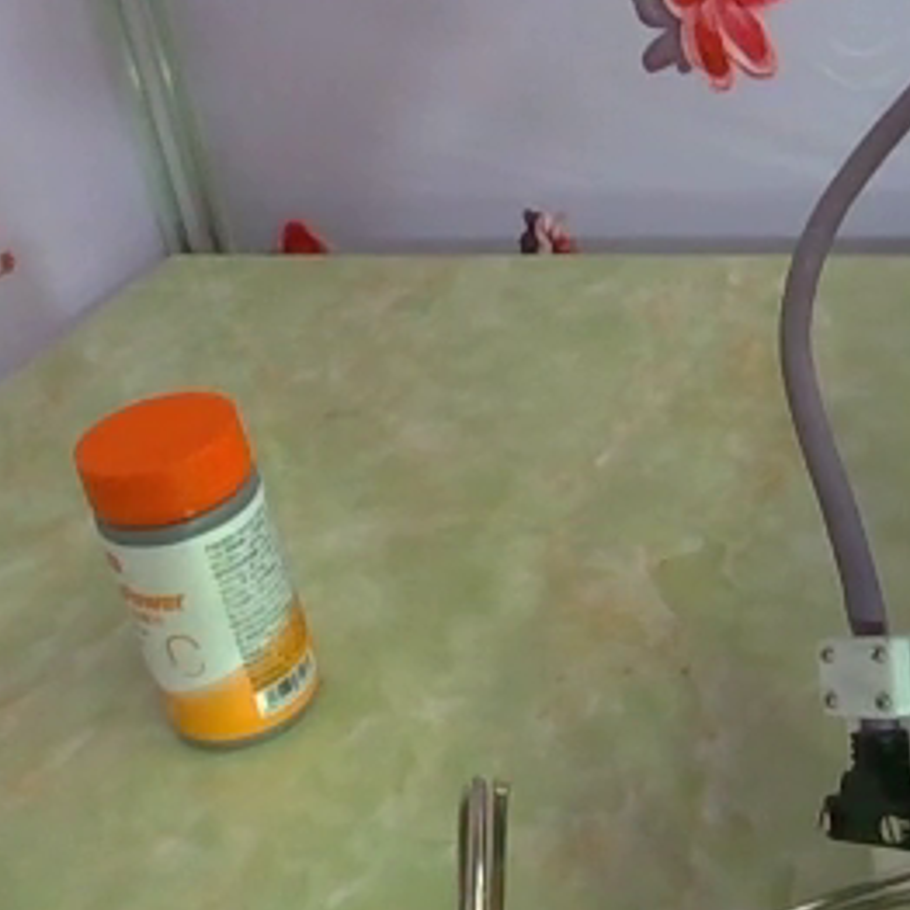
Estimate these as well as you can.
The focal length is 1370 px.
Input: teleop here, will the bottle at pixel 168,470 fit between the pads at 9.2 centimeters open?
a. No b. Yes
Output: b
